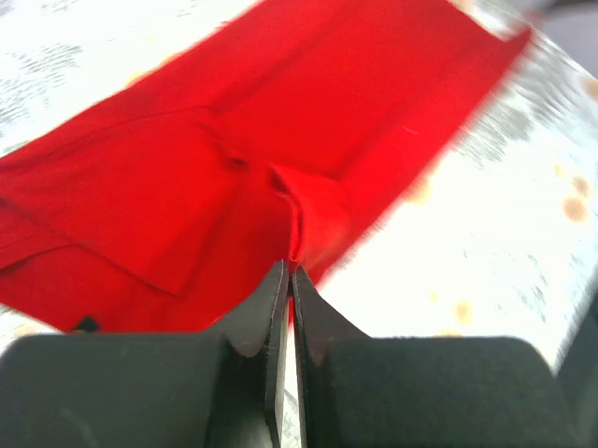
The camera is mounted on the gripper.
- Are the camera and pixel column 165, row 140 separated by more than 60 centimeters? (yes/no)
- No
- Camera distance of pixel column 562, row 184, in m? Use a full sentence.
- The distance from the camera to pixel column 562, row 184 is 0.466 meters.
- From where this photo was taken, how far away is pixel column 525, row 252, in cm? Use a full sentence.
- Relative to the camera, pixel column 525, row 252 sits at a depth of 42.2 centimeters.
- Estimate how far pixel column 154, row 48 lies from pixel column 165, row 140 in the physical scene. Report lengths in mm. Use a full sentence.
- The distance of pixel column 165, row 140 from pixel column 154, row 48 is about 117 millimeters.
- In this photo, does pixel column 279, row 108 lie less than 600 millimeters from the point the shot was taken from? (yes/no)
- Yes
